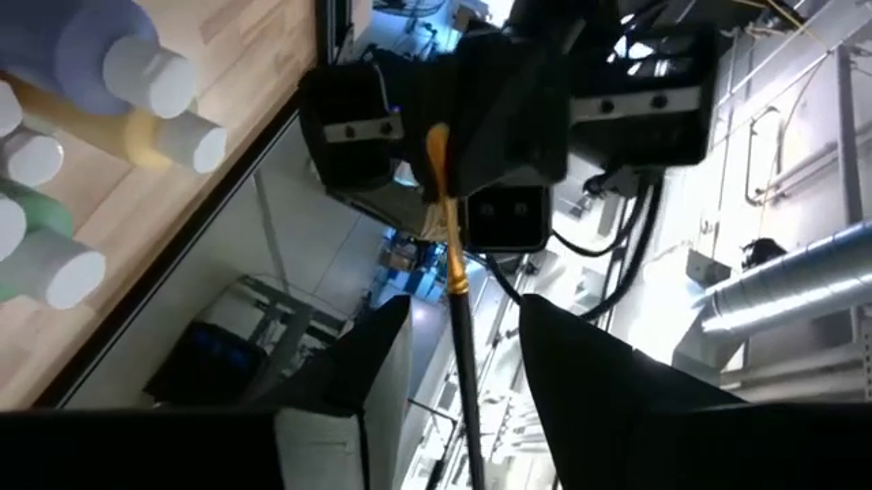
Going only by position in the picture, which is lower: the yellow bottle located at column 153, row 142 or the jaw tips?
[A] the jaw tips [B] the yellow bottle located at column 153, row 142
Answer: A
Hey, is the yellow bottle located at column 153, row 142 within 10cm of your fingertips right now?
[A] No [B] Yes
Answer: A
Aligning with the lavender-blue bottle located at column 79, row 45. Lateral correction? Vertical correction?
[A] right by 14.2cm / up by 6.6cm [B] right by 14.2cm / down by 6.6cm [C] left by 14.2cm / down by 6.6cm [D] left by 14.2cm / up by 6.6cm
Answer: D
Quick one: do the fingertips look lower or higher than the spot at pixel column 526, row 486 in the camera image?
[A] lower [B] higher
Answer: B
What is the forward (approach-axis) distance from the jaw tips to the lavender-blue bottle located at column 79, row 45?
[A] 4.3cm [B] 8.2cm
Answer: B
